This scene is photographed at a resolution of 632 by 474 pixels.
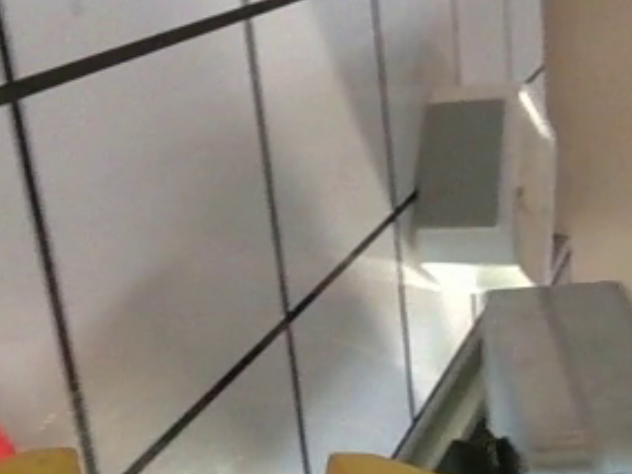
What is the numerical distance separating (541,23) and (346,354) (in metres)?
0.359

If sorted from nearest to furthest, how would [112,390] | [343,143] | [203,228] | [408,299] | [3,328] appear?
[3,328]
[112,390]
[203,228]
[343,143]
[408,299]

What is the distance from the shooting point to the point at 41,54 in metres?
0.179

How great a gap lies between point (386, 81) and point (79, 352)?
201mm

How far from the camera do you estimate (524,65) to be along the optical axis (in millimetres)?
569

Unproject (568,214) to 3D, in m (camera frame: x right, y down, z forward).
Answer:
(0.192, -0.019, 0.715)

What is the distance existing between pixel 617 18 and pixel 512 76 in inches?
5.82

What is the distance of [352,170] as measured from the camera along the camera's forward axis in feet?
1.091

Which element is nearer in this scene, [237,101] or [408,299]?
[237,101]

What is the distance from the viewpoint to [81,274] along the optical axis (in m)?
0.196

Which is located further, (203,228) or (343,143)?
(343,143)

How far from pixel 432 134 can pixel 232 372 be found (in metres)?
0.177

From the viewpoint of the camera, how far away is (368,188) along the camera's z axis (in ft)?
1.138

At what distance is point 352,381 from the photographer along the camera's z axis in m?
0.346

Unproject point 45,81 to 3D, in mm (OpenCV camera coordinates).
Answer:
(-58, -33, 181)

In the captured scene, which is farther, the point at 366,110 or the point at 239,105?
the point at 366,110

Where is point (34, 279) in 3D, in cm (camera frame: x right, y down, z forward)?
(-6.0, 0.9, 18.2)

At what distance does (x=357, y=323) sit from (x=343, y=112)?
0.267 ft

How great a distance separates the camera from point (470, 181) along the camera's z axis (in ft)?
1.264

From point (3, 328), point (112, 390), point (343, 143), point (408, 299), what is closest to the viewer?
point (3, 328)

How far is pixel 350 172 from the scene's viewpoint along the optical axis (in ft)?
1.091

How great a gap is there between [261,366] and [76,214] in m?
0.102

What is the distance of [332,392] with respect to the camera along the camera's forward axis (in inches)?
12.94
